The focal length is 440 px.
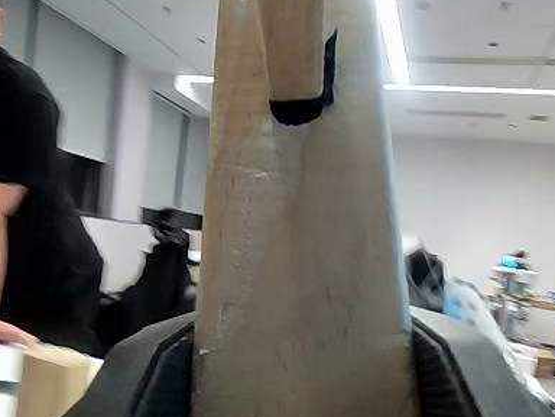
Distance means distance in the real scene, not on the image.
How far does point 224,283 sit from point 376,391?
0.106 ft

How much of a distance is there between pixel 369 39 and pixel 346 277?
0.168 feet

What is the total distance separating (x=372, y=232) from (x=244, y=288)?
0.083 feet

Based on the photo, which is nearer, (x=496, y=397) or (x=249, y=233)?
(x=496, y=397)

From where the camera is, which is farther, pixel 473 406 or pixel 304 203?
pixel 304 203

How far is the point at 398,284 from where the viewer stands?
76mm

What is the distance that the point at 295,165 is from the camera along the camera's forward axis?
3.39 inches

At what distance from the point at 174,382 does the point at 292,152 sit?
4.7 cm

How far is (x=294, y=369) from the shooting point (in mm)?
70

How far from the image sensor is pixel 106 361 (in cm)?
6.8

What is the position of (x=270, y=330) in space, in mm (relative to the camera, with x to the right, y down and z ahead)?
(-1, 21, 73)

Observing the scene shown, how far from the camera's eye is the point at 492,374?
59 mm

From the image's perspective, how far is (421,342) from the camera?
0.231ft

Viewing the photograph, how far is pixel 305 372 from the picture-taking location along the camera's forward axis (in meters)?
0.07

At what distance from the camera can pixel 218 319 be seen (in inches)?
2.95

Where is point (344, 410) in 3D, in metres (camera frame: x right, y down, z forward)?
(0.011, 0.032, 0.066)

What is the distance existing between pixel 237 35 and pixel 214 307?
0.06 metres

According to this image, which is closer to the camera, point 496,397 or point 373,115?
point 496,397

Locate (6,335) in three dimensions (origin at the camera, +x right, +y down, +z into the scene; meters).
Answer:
(-0.561, 0.262, 0.896)

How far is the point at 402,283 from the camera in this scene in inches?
3.01

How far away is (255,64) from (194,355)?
0.196ft
